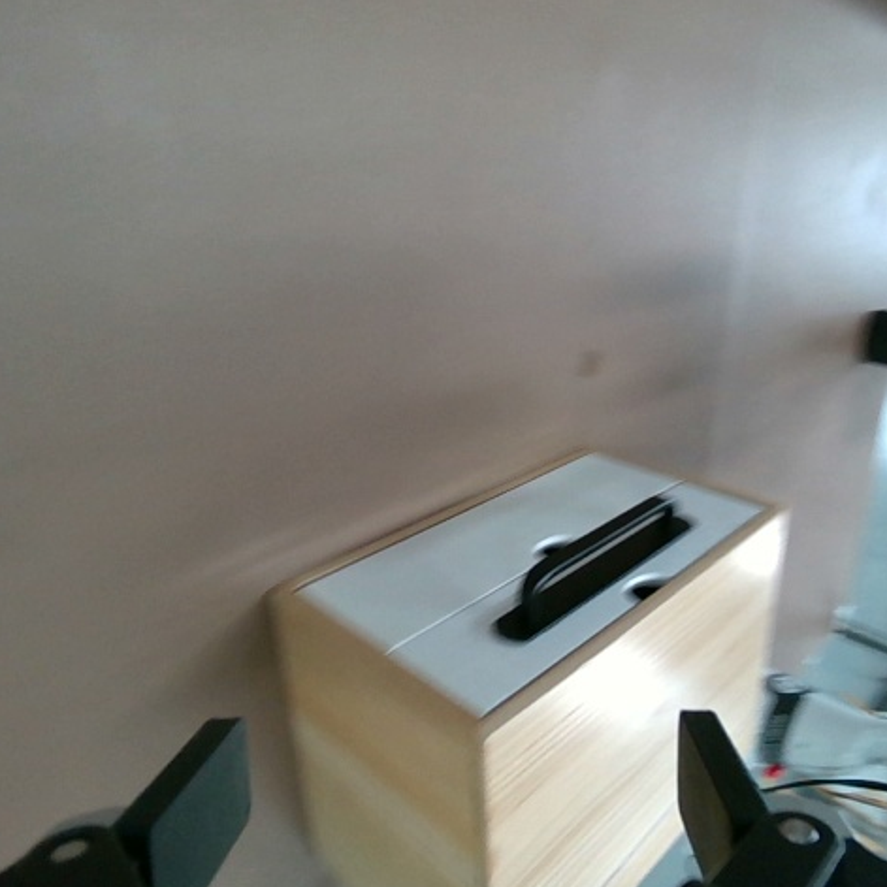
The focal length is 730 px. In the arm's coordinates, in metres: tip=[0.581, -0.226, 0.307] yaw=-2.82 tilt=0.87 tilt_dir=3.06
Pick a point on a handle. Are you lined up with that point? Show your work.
Handle: pixel (596, 558)
Spot straight below the gripper: (27, 421)
Offset right in the picture: about 0.265 m
Offset up in the picture: about -0.136 m
Picture right, in the arm's axes = (cos(yaw), sin(yaw)) = (cos(-2.82), sin(-2.82)) = (-0.949, -0.316)
Picture up, in the arm's axes = (-sin(yaw), cos(yaw)) = (0.316, -0.949)
Move = offset right * picture right + offset up * picture up = 0.265 * (-0.949, -0.316) + (-0.136) * (0.316, -0.949) = (-0.294, 0.045) m
New position = tip + move = (0.581, -0.226) + (-0.294, 0.045) = (0.287, -0.181) m
Length of the move = sqrt((-0.294)^2 + 0.045^2) = 0.297 m
Lined up (within 0.02 m)? 0.297 >= 0.02, so no
